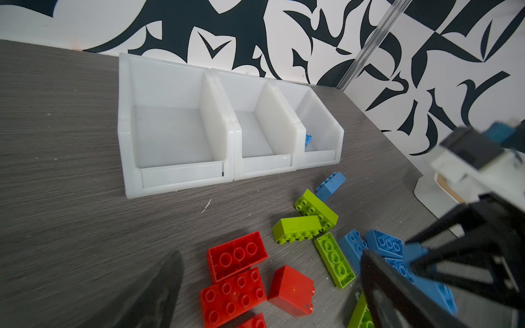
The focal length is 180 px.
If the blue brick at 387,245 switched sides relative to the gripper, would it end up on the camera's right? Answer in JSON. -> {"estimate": "no"}
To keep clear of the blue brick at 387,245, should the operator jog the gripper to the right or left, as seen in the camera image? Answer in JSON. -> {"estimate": "left"}
